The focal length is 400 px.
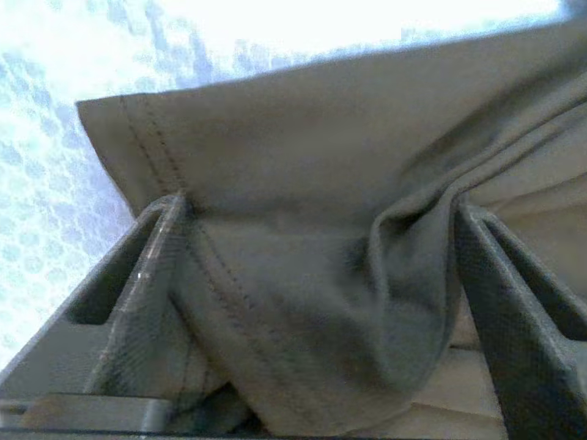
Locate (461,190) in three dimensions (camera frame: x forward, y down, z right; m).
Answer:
(0.087, -0.006, 0.036)

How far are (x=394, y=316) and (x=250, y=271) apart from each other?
1.32 inches

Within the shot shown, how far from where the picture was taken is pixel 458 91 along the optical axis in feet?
0.288

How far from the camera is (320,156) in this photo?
0.088 m

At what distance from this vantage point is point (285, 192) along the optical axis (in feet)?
0.293

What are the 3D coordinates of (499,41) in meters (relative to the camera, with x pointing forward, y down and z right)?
(0.088, -0.039, 0.045)

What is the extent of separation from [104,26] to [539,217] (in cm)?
13.7

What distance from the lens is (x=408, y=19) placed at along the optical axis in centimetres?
13.0

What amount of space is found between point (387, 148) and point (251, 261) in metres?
0.039

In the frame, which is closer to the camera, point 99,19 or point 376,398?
point 376,398

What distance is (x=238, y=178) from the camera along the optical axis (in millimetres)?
88

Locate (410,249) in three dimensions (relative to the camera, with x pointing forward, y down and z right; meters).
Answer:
(0.089, 0.006, 0.026)

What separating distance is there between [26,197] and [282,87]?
10.1 centimetres

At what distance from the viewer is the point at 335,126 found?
8.7 centimetres

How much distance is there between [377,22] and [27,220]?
13.4 cm

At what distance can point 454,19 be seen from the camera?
0.132 metres

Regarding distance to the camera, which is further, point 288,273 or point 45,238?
point 45,238

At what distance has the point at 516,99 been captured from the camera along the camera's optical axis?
9.0cm

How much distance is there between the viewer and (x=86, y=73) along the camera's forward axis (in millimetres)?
127

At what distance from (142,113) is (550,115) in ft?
0.289
